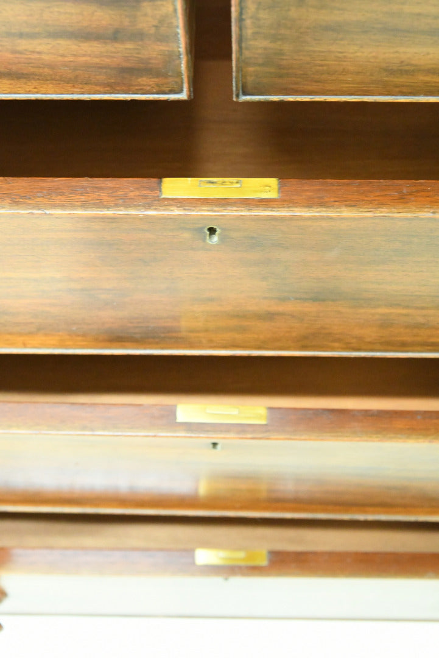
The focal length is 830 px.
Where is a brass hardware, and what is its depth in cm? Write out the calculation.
Pixel: (221, 187)
Opposite edges: (162, 187), (277, 189)
Apparent span = √((277 − 162)² + (189 − 187)²) = 115 px
Physical span ≈ 7.0 cm
Distance from the camera = focal length × physical span / apparent span = 830 × 7.0 / 115 = 50.5 cm
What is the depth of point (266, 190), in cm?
50.2
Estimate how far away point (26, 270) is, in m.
0.56
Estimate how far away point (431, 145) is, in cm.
62.0
